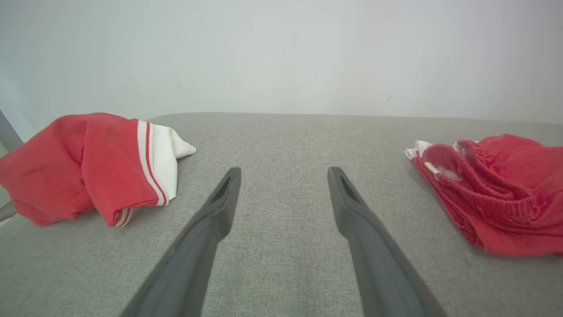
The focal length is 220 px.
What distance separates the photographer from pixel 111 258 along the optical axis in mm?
187

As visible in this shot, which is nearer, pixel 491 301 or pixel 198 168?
pixel 491 301

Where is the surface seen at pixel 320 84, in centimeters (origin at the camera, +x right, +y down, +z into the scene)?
(10.6, -23.1, 58.0)

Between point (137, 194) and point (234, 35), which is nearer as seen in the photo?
point (137, 194)

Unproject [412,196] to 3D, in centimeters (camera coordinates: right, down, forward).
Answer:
(14.6, 3.1, 23.5)

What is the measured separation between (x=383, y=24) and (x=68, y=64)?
34.52 inches

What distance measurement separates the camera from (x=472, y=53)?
0.511 metres

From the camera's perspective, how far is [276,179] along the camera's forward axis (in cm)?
25.8

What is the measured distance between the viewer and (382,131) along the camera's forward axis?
1.204 feet

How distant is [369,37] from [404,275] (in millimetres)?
601

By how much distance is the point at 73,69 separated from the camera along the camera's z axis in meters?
0.594

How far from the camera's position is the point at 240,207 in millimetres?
227

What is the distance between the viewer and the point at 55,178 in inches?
7.68

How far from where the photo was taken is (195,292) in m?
0.063

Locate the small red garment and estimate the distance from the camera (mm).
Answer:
(497, 193), 180 mm

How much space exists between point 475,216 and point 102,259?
34.7cm

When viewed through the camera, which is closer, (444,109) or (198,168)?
(198,168)

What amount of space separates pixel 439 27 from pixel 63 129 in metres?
0.727
